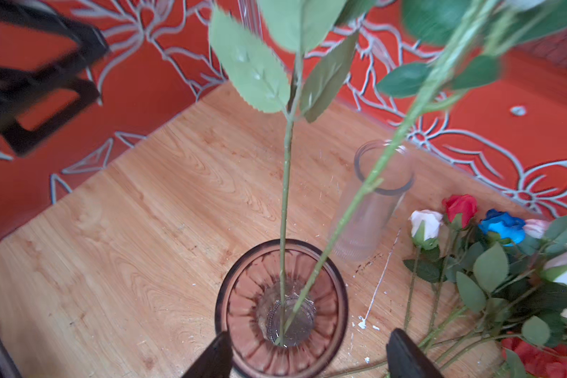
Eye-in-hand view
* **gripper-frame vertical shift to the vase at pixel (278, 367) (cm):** down by 8
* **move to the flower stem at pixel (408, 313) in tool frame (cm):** right by 15, then down by 22, then forward by 20
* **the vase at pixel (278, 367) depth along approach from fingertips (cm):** 4
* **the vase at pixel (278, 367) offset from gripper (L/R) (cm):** left by 2
